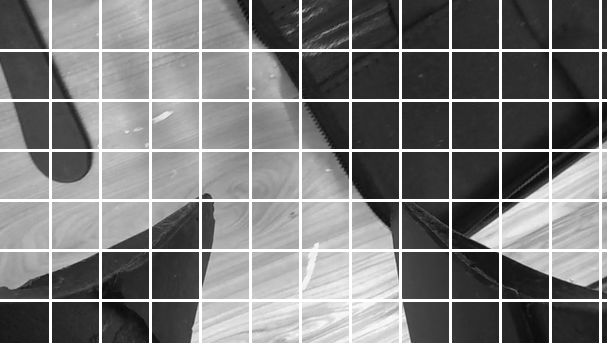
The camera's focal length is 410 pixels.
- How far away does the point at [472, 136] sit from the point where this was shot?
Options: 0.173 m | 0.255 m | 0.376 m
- 0.173 m
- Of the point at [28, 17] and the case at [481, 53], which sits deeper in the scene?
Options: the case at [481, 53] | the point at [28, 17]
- the case at [481, 53]
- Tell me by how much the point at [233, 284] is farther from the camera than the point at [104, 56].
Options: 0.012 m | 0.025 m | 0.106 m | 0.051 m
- 0.051 m
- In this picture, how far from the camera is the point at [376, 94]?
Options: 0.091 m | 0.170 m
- 0.170 m
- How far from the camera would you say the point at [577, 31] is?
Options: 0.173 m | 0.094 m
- 0.173 m
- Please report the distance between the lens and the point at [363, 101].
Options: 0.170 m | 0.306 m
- 0.170 m
